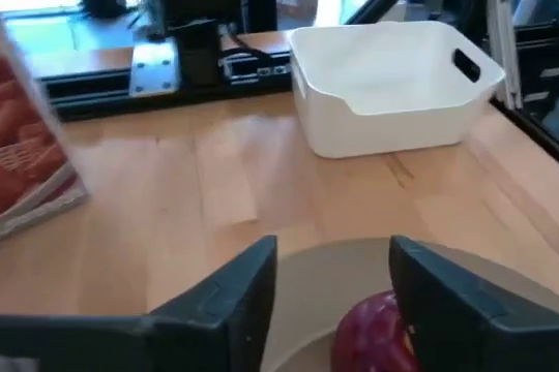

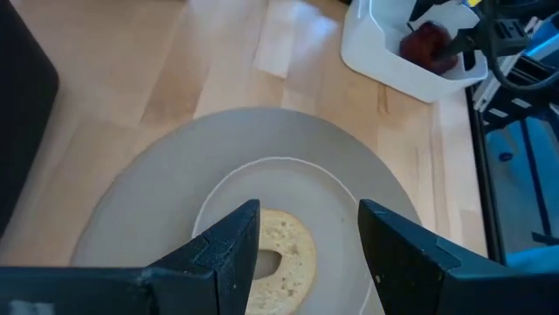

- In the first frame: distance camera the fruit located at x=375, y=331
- 15.2 cm
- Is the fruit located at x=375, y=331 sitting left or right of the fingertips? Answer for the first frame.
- right
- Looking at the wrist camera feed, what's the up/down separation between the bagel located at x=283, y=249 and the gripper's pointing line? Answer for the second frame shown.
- down: 11.6 cm
